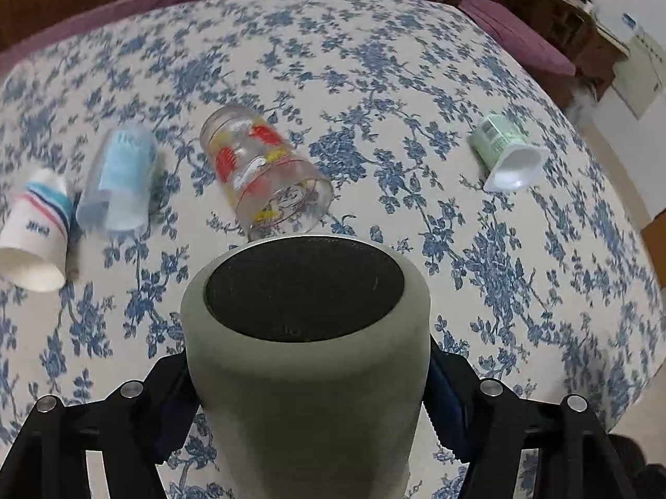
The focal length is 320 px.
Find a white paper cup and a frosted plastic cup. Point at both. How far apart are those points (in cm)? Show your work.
White paper cup: pixel (41, 272), depth ≈ 18.7 cm
Frosted plastic cup: pixel (276, 192), depth ≈ 18.5 cm
Gap in the image plane ≈ 20.1 cm
Depth gap = 18.7 − 18.5 = 0.2 cm
Straight-line distance = √(gap in the image plane² + depth gap²) = √(20.1² + 0.2²) = 20.1 cm
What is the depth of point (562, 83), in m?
0.81
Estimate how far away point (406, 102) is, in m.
0.33
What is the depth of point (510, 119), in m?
0.34
